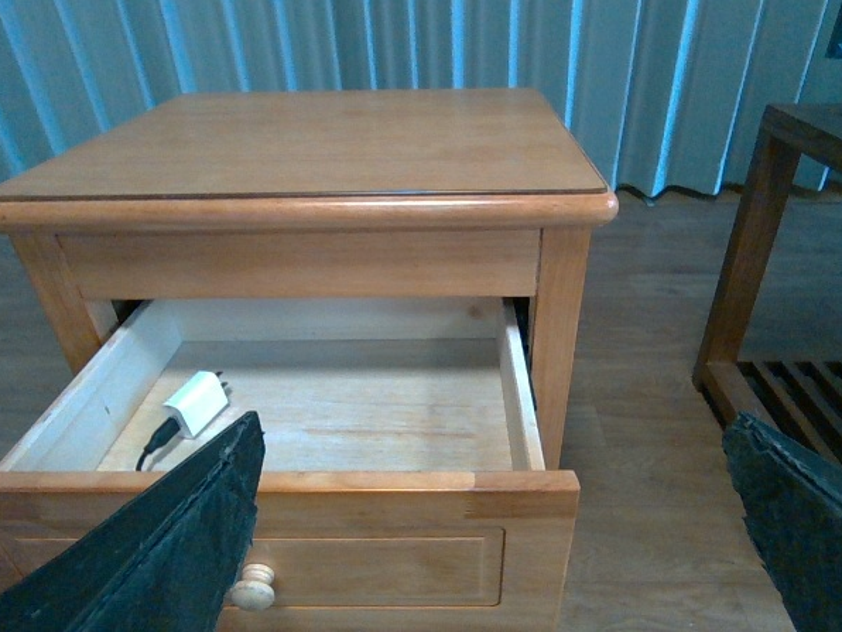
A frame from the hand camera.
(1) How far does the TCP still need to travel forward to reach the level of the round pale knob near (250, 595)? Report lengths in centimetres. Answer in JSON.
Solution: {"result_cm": 10.9}
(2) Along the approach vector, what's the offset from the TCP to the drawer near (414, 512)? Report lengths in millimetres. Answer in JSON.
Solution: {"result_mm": 127}
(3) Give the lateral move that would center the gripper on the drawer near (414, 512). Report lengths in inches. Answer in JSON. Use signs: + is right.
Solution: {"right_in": -0.8}
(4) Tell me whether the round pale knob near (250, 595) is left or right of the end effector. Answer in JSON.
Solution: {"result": "left"}
